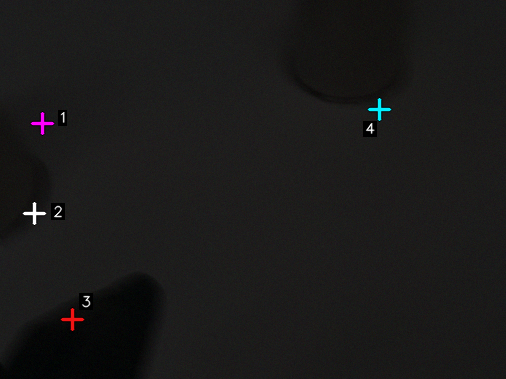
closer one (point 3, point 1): point 3
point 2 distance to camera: 249mm
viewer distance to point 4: 278mm
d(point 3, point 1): 214mm
